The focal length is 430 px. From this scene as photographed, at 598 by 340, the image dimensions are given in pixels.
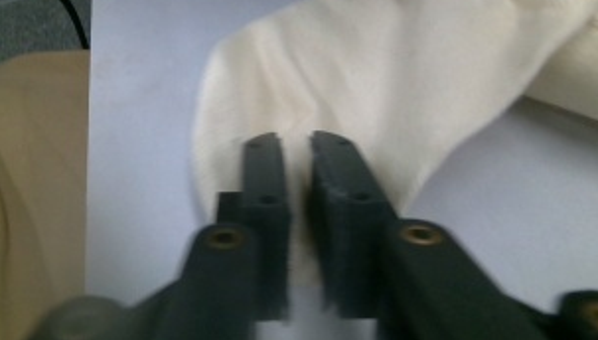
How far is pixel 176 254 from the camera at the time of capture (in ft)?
0.369

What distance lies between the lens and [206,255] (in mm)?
64

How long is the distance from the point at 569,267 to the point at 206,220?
0.088 metres

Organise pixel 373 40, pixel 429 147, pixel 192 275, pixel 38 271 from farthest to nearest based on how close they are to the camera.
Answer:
pixel 38 271 → pixel 373 40 → pixel 429 147 → pixel 192 275

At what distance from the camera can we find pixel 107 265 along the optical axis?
0.112m

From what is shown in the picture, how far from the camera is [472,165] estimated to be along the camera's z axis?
118mm

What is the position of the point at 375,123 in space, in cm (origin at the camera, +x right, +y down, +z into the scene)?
(1.8, -1.1, 10.6)

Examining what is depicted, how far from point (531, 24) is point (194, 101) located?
0.090 meters

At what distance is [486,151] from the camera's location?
0.121 metres

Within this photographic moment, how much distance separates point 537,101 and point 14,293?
0.239m

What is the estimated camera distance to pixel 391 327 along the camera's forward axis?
0.071 meters

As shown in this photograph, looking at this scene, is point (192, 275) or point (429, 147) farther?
point (429, 147)

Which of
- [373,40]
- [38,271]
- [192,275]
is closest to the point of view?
[192,275]

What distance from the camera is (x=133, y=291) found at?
0.105 meters

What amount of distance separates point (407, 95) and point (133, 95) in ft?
0.282

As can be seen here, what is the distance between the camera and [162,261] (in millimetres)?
112

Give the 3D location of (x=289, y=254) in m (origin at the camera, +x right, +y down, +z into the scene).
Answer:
(-0.002, 0.015, 0.078)

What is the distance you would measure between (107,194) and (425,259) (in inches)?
3.66

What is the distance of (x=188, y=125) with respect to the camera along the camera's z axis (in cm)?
12.6

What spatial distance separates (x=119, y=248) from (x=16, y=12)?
1282 mm

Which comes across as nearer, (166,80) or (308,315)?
(308,315)

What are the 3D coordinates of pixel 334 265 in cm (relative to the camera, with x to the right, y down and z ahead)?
(0.6, 1.7, 7.7)

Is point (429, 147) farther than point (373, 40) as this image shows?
No
